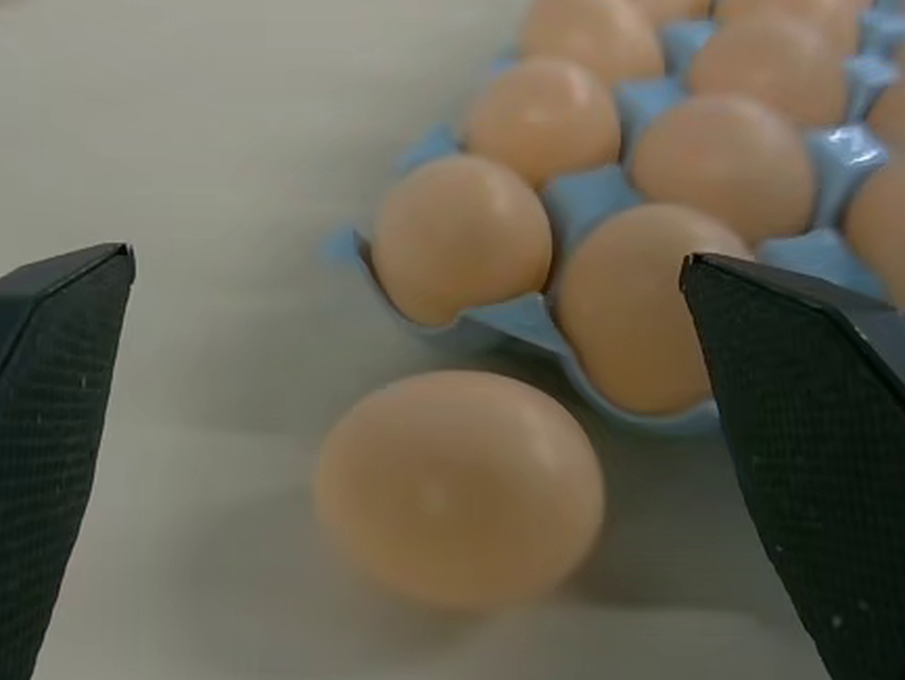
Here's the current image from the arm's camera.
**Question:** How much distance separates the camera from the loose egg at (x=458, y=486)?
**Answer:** 12.6 cm

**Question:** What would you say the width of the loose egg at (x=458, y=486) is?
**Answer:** 4.8 cm

